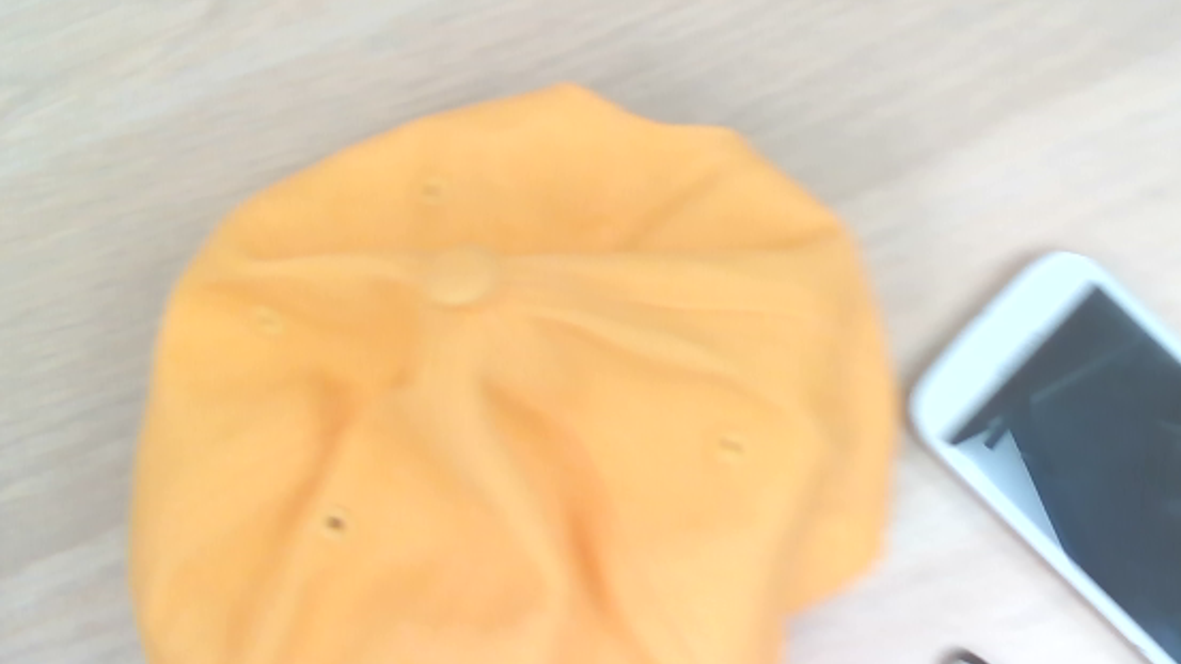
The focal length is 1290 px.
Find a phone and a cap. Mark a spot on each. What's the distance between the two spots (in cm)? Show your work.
Phone: at (1075, 415), depth ~ 34.4 cm
Cap: at (520, 425), depth ~ 26.8 cm
Difference in the image plane ~ 13.7 cm
Depth difference = 34.4 - 26.8 = 7.6 cm
Total distance = sqrt(difference in the image plane**2 + depth difference**2) = sqrt(13.7**2 + 7.6**2) = 15.7 cm
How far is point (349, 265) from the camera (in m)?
0.29
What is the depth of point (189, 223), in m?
0.35
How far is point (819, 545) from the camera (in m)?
0.31
